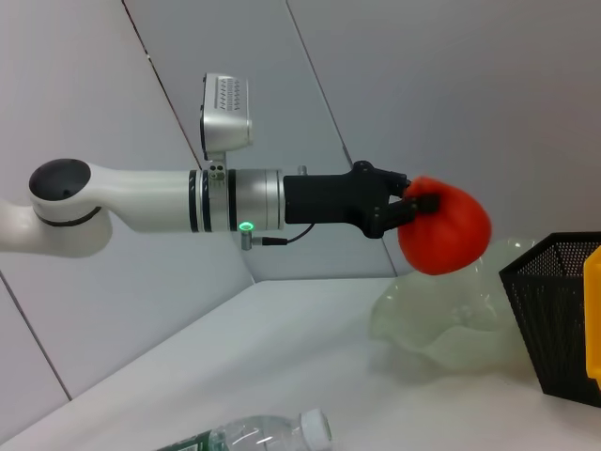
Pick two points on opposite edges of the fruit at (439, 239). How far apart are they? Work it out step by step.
Physical size ≈ 7.9 cm
Edge pixels: (428, 274), (457, 188)
Apparent size = √((457 - 428)² + (274 - 188)²) = 91 px
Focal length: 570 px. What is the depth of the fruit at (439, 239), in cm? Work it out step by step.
Depth = focal length × physical size / apparent size = 570 × 7.9 / 91 = 49.5 cm
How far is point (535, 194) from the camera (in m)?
0.652
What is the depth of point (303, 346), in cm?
74.2
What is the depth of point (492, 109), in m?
0.641
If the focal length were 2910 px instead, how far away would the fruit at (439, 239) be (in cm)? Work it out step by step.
Depth = focal length × physical size / apparent size = 2910 × 7.9 / 91 = 252.6 cm
